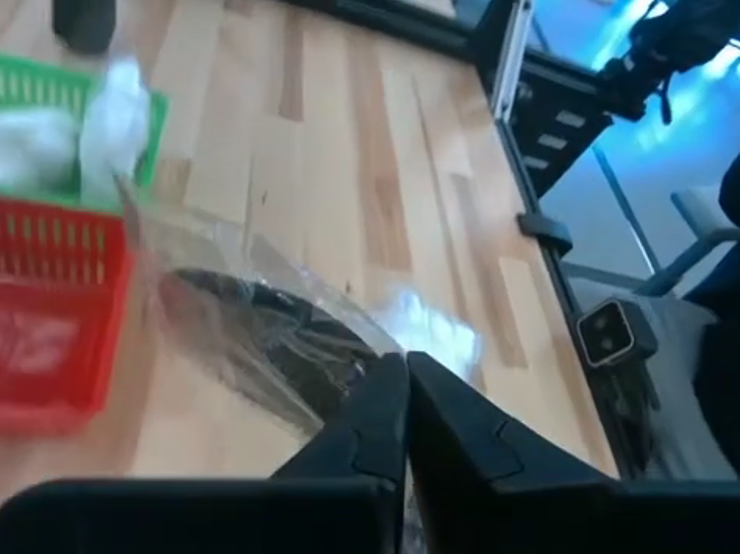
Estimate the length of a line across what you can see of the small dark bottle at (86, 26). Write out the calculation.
Physical size ~ 4.6 cm
Endpoints: (52, 26), (114, 26)
Apparent size = 114 - 52 = 62 px
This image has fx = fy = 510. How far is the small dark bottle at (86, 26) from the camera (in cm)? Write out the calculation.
Distance from the camera = focal length * physical size / apparent size = 510 * 4.6 / 62 = 37.8 cm
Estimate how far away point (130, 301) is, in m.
0.30
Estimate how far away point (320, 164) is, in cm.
43.6
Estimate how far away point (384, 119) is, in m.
0.51
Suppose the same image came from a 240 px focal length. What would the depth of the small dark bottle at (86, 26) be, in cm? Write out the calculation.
Distance from the camera = focal length * physical size / apparent size = 240 * 4.6 / 62 = 17.8 cm
